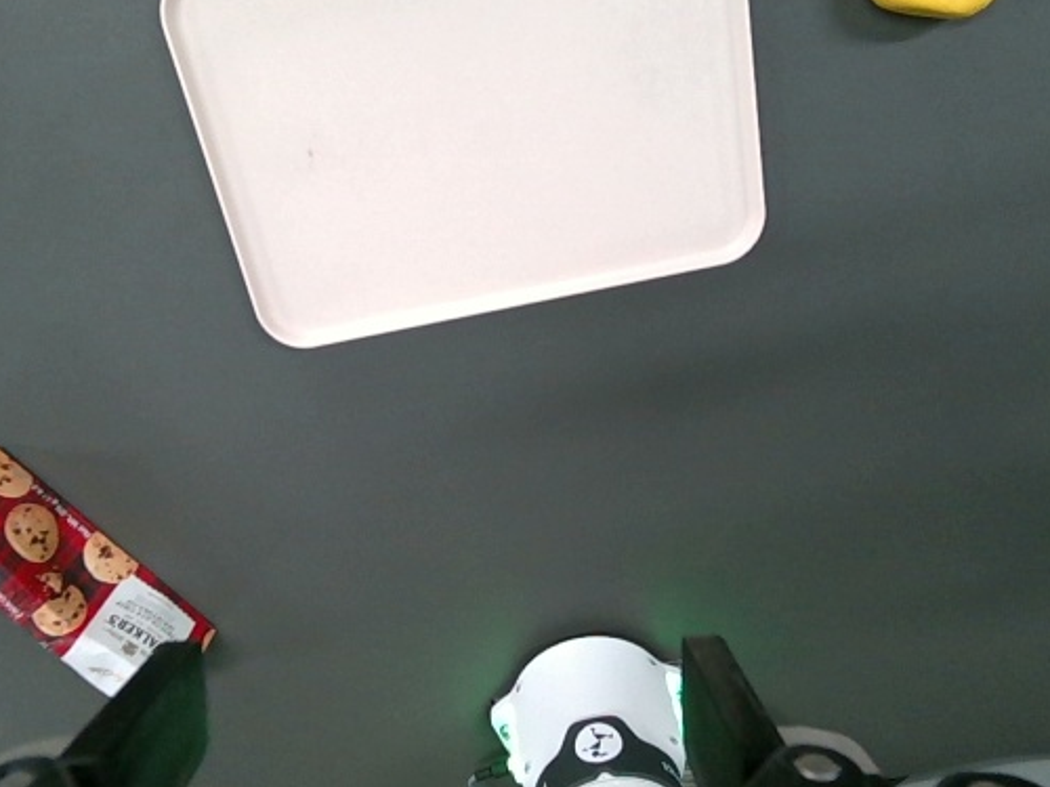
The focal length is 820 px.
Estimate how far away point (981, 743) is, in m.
0.759
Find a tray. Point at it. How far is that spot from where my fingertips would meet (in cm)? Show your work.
Where the fingertips would meet: at (436, 641), depth ~ 16.3 cm
Tray: at (465, 108), depth ~ 55.8 cm
Ahead = object depth - fingertip depth = 55.8 - 16.3 = 39.5 cm
Right of the fingertips ~ -1.0 cm
Down from the fingertips ~ -23.9 cm
Distance = sqrt(ahead**2 + right**2 + down**2) = sqrt(39.5**2 + (-1.0)**2 + (-23.9)**2) = 46.2 cm
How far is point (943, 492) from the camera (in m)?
0.661
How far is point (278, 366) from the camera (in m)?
0.622
